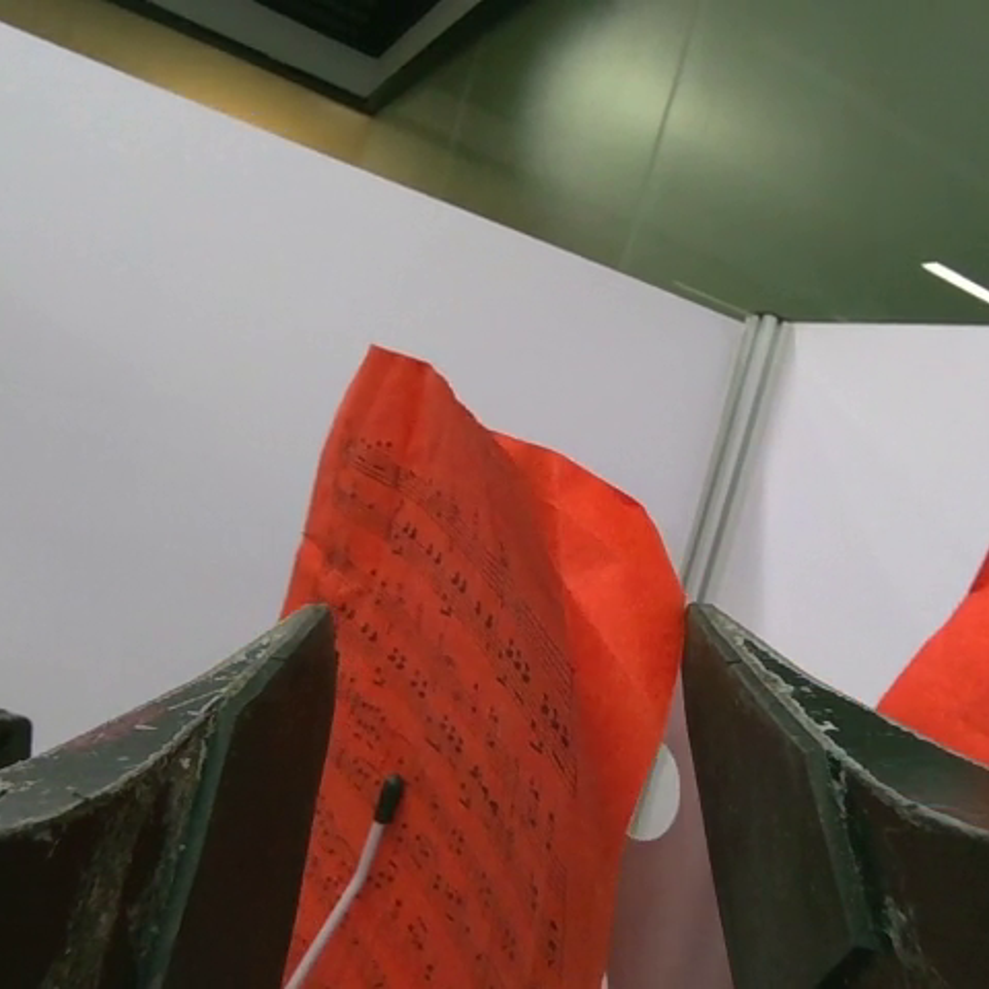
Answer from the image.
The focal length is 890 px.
**Question:** How far must I translate sideways so my jaws align with the red page at (485, 565) in centimetres? Number only. Count right as positive.
**Answer:** -0.7

**Question:** What's the distance to the red page at (485, 565) from the camera position in centimetres? Number only.
**Answer:** 21.9

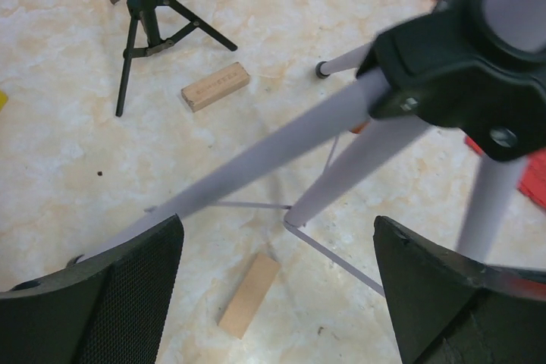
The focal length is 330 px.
**Question:** How far must I translate sideways so my jaws align with the leg at (499, 174) in centimetres? Number only. Use signs: + is right.
**Answer:** 7.4

**Question:** What's the distance to the tan wooden block at (215, 86) from the camera position in centimetres? Number only.
**Answer:** 36.1

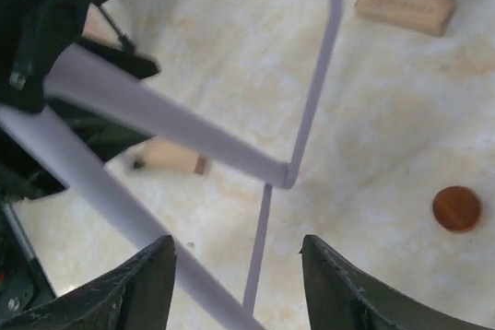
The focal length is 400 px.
**Question:** How far must I translate sideways so my jaws align with the tan wooden block at (414, 10) in centimetres? Number only. Use signs: + is right.
**Answer:** 13.4

**Question:** What's the distance to the tan wooden block at (414, 10) from the camera position in centimetres? Number only.
**Answer:** 30.8

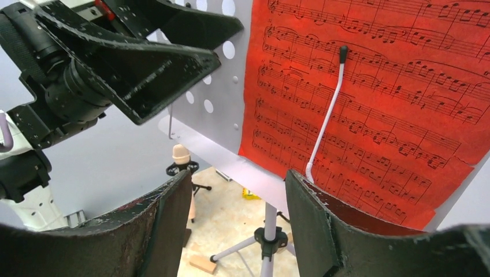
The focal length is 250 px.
**Question:** How far must I translate sideways so my jaws align with the red page in centimetres? Number only. Use signs: + is right.
**Answer:** 12.3

**Question:** What's the distance to the red page from the camera position in centimetres? Number only.
**Answer:** 18.4

